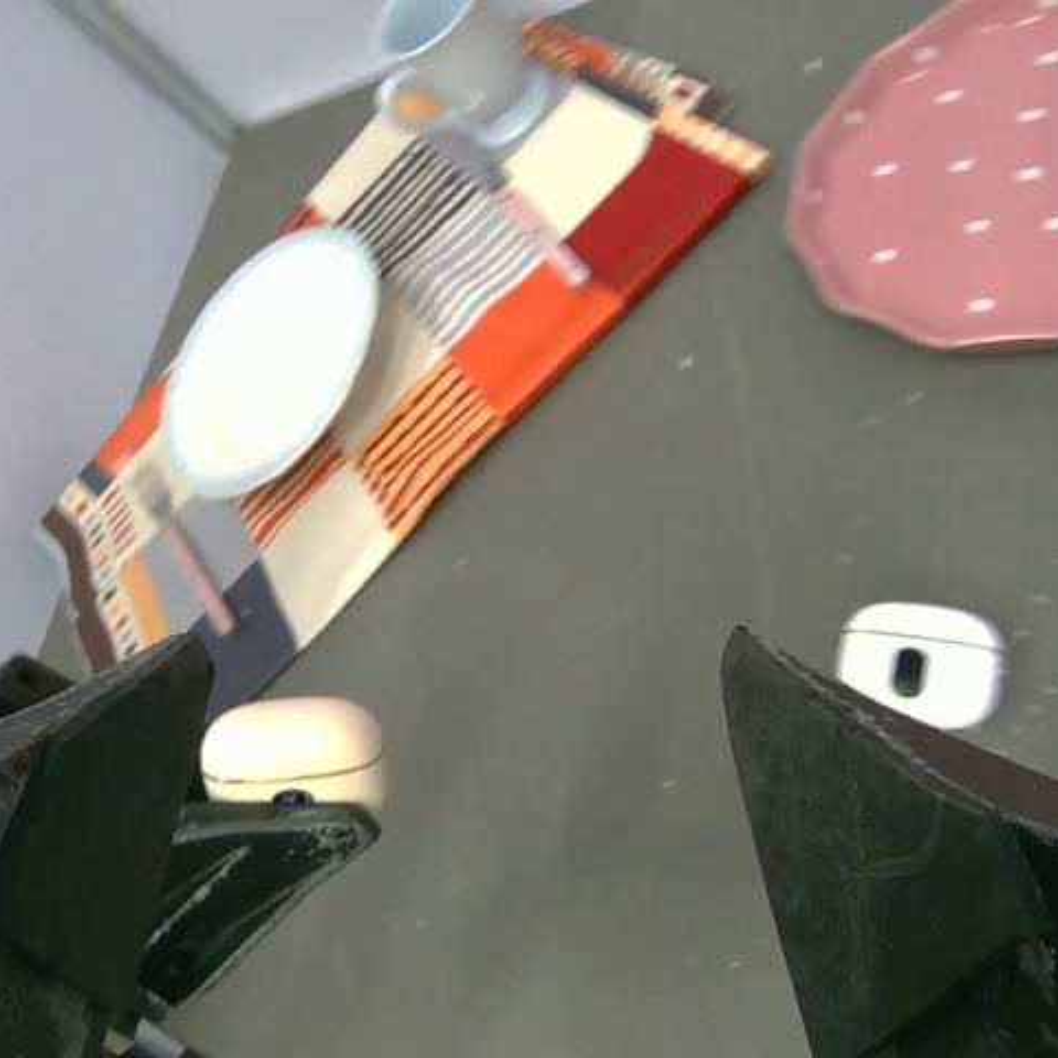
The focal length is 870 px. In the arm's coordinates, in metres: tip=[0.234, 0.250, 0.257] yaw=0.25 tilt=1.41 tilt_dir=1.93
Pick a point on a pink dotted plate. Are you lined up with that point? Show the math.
Pink dotted plate: at (995, 186)
Spot straight below the gripper: (827, 846)
Gap right in the picture ≈ 0.127 m
Gap up in the picture ≈ 0.262 m
Picture right, in the arm's axes = (cos(yaw), sin(yaw)) = (cos(0.25), sin(0.25)) = (0.969, 0.247)
Picture up, in the arm's axes = (-sin(yaw), cos(yaw)) = (-0.247, 0.969)
Move = gap right × picture right + gap up × picture up = 0.127 × (0.969, 0.247) + 0.262 × (-0.247, 0.969) = (0.058, 0.285) m
New position = tip + move = (0.234, 0.250) + (0.058, 0.285) = (0.292, 0.535) m
Distance to move = √(0.058² + 0.285²) = 0.291 m
Lined up (within 0.02 m)? 0.291 ≥ 0.02, so no
